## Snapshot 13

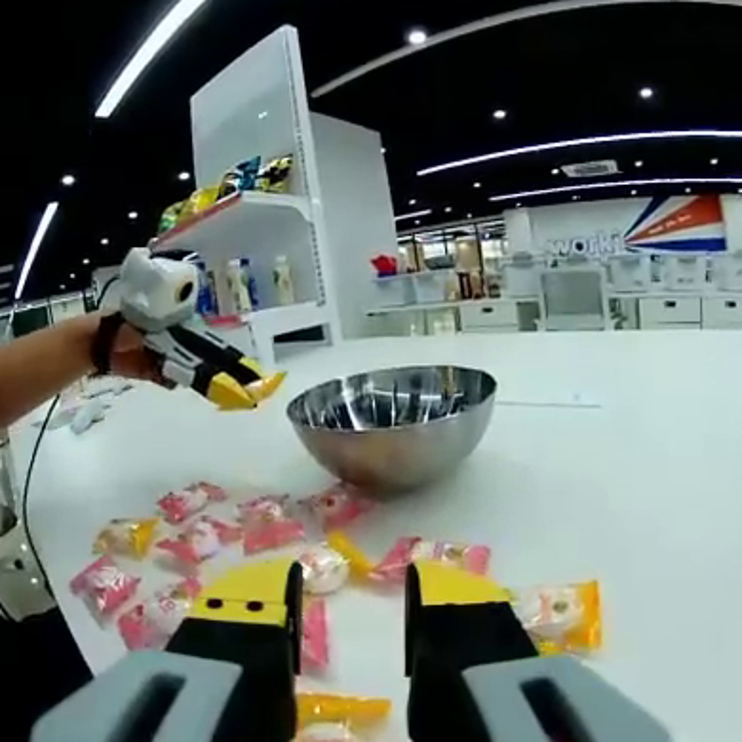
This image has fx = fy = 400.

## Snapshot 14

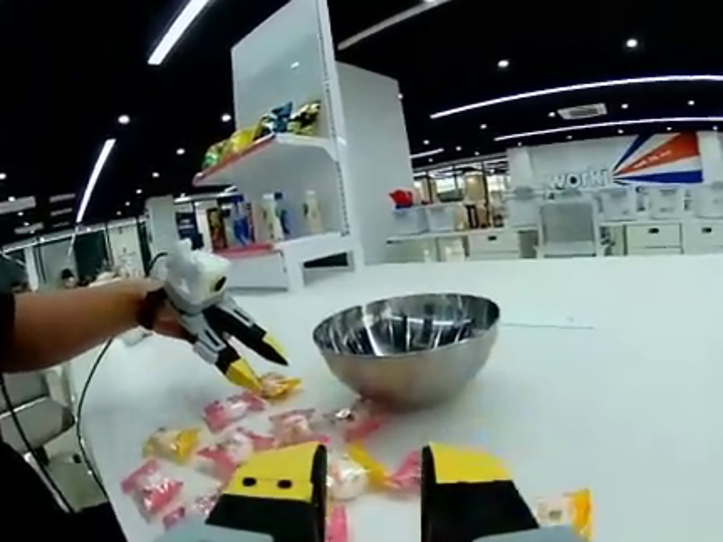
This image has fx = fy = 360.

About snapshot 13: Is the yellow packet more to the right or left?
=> right
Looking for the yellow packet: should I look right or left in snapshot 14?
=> right
